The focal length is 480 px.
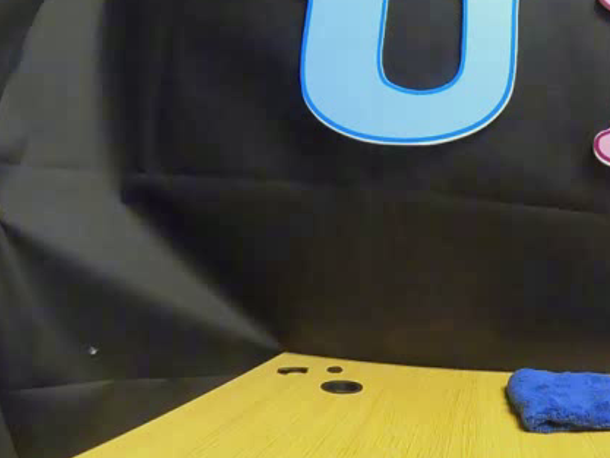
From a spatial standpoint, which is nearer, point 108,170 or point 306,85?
point 306,85

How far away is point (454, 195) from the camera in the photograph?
59.4 cm

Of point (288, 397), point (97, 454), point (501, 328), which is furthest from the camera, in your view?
point (501, 328)

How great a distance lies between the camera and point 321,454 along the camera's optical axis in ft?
1.25

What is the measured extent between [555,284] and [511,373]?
17.3cm

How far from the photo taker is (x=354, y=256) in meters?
0.66

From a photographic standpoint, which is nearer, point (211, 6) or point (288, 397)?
point (288, 397)

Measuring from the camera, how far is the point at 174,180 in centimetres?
69.7

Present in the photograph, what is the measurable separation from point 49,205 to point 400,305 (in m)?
0.55

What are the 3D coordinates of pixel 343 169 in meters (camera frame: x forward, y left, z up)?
(0.633, -0.049, 0.092)

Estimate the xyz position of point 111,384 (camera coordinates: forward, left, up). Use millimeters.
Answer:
(671, 325, -261)

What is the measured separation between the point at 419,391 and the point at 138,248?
484 millimetres

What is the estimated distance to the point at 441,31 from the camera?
56.6 centimetres

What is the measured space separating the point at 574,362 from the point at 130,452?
23.51 inches

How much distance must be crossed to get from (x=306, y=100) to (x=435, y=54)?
0.18 meters

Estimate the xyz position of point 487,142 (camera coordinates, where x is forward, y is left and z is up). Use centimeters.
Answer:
(56.9, -23.2, 13.2)

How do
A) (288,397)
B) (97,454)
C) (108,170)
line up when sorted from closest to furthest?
(97,454)
(288,397)
(108,170)

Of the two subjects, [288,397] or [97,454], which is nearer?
[97,454]

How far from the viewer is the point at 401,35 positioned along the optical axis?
0.58 m

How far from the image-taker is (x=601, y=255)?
541mm

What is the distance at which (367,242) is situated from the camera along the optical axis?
2.119 feet

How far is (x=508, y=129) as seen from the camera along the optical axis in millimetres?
558

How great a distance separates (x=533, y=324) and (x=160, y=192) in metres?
0.60
